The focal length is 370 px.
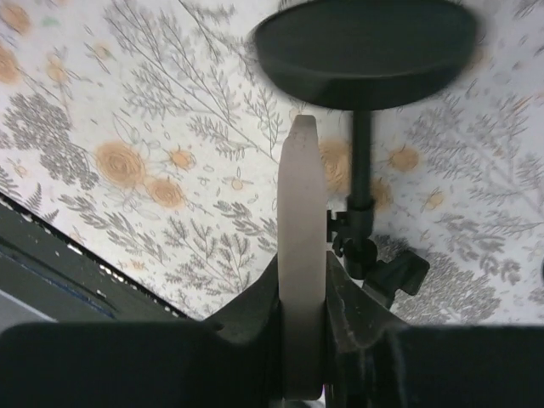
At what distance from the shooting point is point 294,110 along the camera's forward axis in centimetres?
26.4

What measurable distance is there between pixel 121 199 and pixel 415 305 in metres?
0.29

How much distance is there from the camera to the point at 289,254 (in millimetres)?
93

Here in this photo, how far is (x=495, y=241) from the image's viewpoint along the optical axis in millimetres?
293

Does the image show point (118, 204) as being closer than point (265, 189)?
No

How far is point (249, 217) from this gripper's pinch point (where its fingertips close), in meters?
0.18

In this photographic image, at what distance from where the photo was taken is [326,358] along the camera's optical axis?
0.302 feet

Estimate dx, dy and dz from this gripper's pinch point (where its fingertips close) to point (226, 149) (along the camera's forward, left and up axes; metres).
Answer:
(0.142, 0.049, 0.062)

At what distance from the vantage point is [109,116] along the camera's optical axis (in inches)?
11.51

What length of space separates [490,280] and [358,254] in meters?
0.14

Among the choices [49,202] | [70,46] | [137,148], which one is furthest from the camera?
[49,202]

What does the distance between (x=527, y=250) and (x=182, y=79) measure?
1.016 feet

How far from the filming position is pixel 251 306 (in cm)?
8.5

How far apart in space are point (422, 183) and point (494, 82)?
0.09m

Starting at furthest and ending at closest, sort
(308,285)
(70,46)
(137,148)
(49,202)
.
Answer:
(49,202) > (137,148) > (70,46) > (308,285)

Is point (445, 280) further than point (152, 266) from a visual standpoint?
No

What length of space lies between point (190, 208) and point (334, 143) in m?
0.14

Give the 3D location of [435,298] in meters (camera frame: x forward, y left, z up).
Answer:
(0.338, -0.157, -0.091)

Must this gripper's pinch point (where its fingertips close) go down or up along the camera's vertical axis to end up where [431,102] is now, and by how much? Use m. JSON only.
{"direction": "up", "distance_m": 0.090}

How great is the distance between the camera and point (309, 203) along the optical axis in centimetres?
9.2

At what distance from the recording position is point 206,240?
1.129ft

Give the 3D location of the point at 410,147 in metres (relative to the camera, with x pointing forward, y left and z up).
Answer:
(0.263, -0.103, 0.042)

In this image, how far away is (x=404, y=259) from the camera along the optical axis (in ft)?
0.97

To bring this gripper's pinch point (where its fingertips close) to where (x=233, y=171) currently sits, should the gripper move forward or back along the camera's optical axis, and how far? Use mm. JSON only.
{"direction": "forward", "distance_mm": 151}

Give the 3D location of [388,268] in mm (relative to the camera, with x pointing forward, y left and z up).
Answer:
(287, -94, -52)

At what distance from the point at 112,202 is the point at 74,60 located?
119 mm

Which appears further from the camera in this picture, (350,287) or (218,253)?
(218,253)
